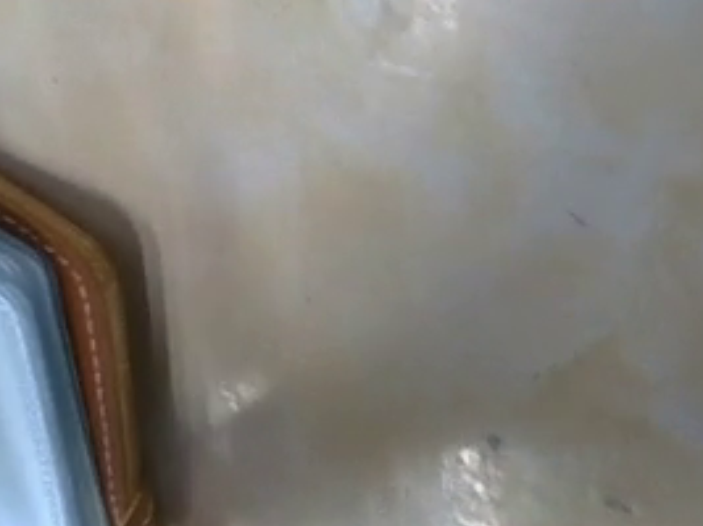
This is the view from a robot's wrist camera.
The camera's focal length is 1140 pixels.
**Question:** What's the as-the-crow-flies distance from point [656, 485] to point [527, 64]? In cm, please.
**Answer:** My estimate is 4.0 cm.

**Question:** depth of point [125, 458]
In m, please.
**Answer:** 0.149 m.

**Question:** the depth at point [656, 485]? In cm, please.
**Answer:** Looks like 10.6 cm.

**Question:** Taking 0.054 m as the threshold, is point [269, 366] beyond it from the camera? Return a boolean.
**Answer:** True

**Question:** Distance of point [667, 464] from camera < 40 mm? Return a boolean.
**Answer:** False

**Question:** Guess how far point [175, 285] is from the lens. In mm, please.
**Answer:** Somewhere near 132 mm.

